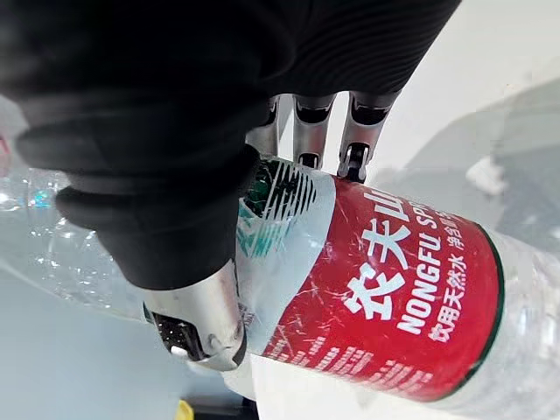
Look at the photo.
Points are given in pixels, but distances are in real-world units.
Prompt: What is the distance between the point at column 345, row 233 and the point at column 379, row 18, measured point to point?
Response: About 6.0 centimeters.

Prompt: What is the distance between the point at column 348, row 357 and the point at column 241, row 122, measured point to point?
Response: About 9.4 centimeters.

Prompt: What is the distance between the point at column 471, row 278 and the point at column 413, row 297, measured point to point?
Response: About 2.1 centimeters.

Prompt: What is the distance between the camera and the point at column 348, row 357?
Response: About 10.1 centimeters.

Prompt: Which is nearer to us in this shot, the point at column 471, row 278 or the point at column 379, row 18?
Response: The point at column 379, row 18.

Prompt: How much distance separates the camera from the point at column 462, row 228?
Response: About 10.3 centimeters.

